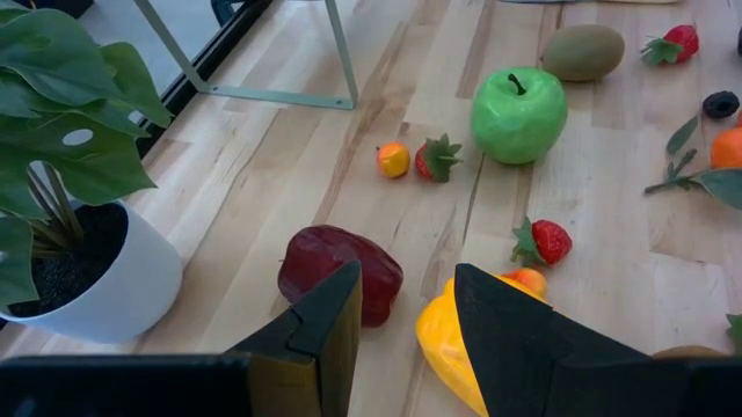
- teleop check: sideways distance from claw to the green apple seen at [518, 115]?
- Roughly 9.8 centimeters to the right.
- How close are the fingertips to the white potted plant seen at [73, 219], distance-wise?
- 24.0 centimeters in a straight line.
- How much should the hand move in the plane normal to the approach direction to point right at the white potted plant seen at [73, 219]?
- Move 20.3 centimeters to the left and 3.0 centimeters down.
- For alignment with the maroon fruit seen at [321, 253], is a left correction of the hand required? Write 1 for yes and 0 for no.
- 1
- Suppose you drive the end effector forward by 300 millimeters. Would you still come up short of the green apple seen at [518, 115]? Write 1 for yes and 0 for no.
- 0
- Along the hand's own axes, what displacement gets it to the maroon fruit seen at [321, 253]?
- Measured from the fingertips in the end effector's frame, the maroon fruit seen at [321, 253] lies 4.5 centimeters to the left, 5.3 centimeters down and 12.3 centimeters forward.
